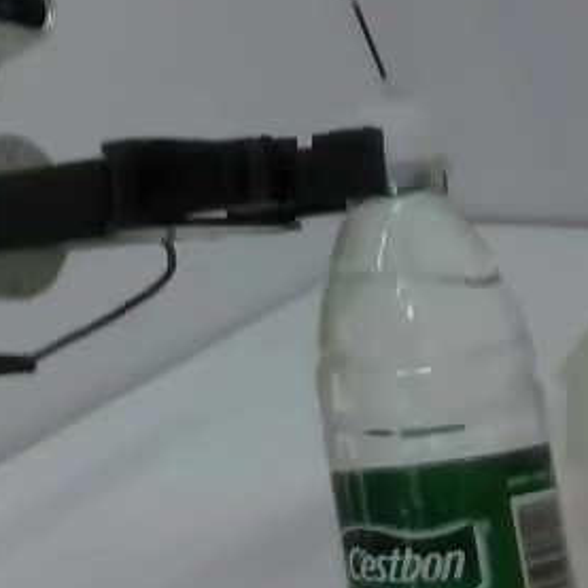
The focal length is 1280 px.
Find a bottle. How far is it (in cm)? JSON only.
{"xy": [431, 393], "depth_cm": 34.9}
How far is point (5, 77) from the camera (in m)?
0.876
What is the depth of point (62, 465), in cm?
83.1
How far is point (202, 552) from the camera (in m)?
0.614
